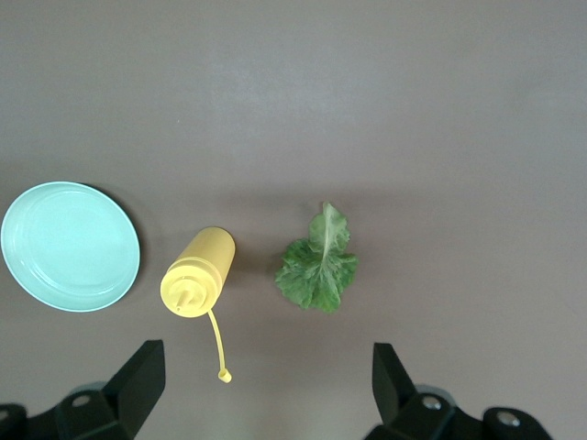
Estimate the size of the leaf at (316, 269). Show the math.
Physical size ≈ 15.6 cm
Opposite edges: (298, 304), (345, 217)
Size in the image = sqrt((345 - 298)^2 + (304 - 217)^2) = 99 px
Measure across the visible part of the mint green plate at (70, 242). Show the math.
Physical size ≈ 19.9 cm
Opposite edges: (20, 196), (120, 296)
Size in the image = sqrt((120 - 20)^2 + (296 - 196)^2) = 141 px
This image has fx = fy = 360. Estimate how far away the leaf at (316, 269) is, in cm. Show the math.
Distance = focal length * physical size / size in the image = 360 * 15.6 / 99 = 56.7 cm
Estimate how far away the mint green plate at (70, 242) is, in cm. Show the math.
Distance = focal length * physical size / size in the image = 360 * 19.9 / 141 = 50.8 cm
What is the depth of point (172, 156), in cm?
51.0
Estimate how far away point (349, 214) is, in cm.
53.4
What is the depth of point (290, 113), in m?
0.498
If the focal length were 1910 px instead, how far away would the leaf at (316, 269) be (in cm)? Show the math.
Distance = focal length * physical size / size in the image = 1910 * 15.6 / 99 = 301.0 cm
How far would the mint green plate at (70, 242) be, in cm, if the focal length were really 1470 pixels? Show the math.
Distance = focal length * physical size / size in the image = 1470 * 19.9 / 141 = 207.5 cm
